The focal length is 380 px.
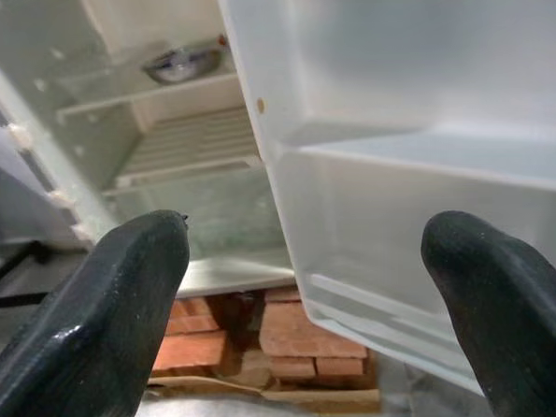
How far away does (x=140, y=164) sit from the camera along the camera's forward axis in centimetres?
78.1

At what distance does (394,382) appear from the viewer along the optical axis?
80.8 cm

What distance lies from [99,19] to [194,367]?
789mm

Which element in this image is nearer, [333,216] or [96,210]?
[333,216]

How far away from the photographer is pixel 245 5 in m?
0.350

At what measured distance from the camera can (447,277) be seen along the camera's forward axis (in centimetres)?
9.1

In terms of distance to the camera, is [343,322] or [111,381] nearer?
[111,381]

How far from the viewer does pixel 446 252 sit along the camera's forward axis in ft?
0.295

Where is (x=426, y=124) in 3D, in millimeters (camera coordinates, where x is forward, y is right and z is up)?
(385, 151, 85)

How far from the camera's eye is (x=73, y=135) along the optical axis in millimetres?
691

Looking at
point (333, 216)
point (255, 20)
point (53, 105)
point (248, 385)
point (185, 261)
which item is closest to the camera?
point (185, 261)

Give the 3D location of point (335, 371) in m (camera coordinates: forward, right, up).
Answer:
(0.770, 0.118, -0.332)

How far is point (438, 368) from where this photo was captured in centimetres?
51.2

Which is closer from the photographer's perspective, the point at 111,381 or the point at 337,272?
the point at 111,381

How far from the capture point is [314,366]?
30.27 inches

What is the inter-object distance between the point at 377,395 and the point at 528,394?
784mm

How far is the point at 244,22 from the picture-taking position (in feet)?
1.182

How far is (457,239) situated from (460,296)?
13 millimetres

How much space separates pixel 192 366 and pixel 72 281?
2.931ft

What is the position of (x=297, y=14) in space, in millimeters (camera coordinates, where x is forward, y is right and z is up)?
(365, 19, 186)

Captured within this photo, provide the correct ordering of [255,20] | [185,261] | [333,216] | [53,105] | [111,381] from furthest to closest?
[53,105], [333,216], [255,20], [185,261], [111,381]

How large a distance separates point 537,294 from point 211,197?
28.77 inches
